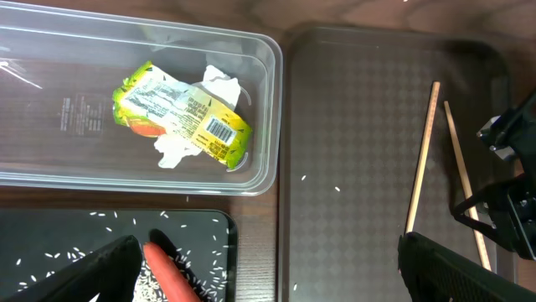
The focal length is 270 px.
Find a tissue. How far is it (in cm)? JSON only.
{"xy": [219, 84], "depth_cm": 28.7}
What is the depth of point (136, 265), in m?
0.093
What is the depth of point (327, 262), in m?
0.319
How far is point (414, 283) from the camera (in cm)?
8.6
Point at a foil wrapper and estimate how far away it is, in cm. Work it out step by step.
Position in the image: (181, 117)
Opposite edges: (121, 86), (245, 150)
Size in the image = √((245 - 121)² + (150 - 86)²) = 140 px
True size ≈ 13.6 cm
Distance from the camera = focal length · true size / size in the image = 270 · 13.6 / 140 = 26.2 cm
